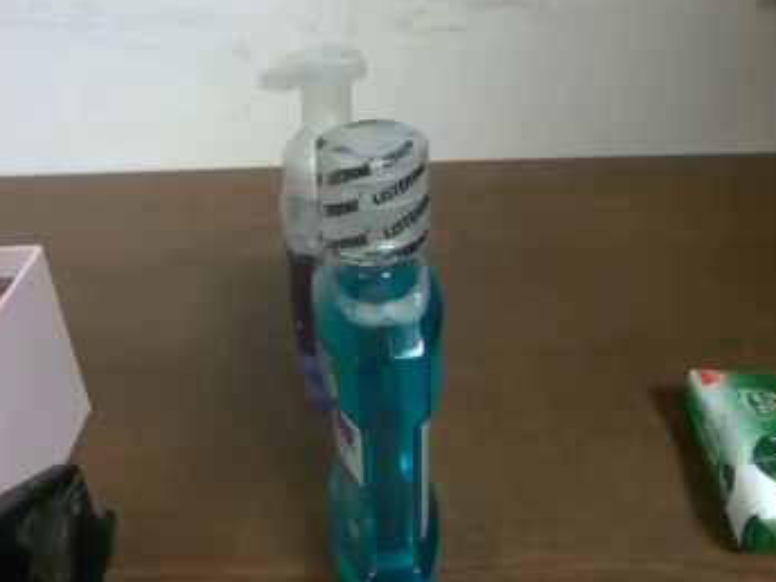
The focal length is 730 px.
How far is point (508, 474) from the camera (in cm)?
32.4
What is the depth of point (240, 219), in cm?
54.3
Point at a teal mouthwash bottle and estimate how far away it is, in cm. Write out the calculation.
Position in the image: (375, 283)
Opposite edges: (323, 375), (441, 375)
Size in the image = 441 − 323 = 118 px
Physical size ≈ 3.5 cm
Distance from the camera = focal length × physical size ÷ size in the image = 730 × 3.5 ÷ 118 = 21.7 cm
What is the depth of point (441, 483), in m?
0.320
